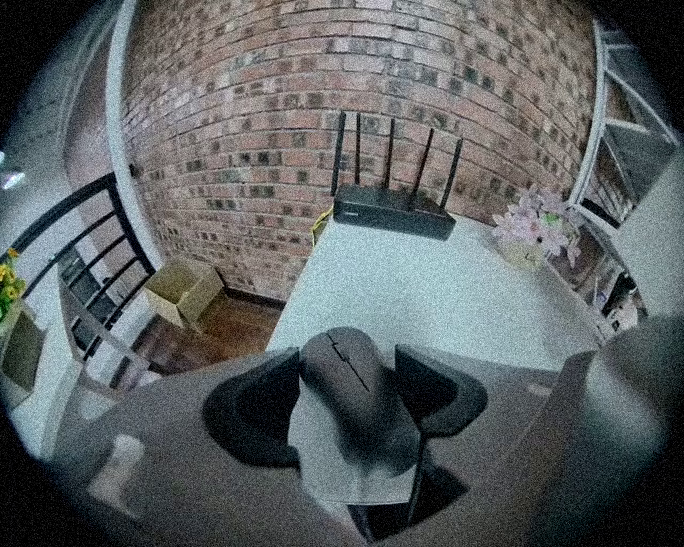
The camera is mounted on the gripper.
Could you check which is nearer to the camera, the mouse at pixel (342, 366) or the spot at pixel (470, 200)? mouse at pixel (342, 366)
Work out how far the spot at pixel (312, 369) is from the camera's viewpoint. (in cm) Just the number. 10.6
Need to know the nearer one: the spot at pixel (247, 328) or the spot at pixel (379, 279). spot at pixel (379, 279)
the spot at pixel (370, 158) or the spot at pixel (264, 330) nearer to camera spot at pixel (370, 158)
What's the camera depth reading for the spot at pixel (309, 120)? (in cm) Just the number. 37.4
